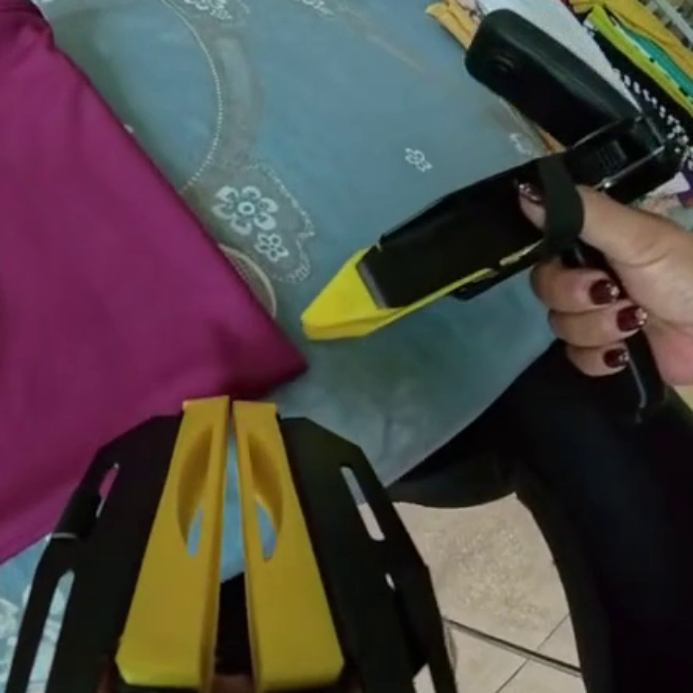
Quick one: how much further out is pixel (341, 145) than pixel (17, 548)? Round it. 10 inches.
What is the distance between the camera and pixel (262, 69)? Round it. 18 inches.
distance from camera to pixel (283, 328)? Round it. 13 inches.
From the camera, how far is pixel (17, 273)? Round it. 10 inches.
Pixel (150, 403) is how far from the camera? Round it. 10 inches.
Say how far pixel (283, 328) is from pixel (17, 273). Round it. 8 inches.
depth of pixel (214, 46)
Round it. 18 inches.
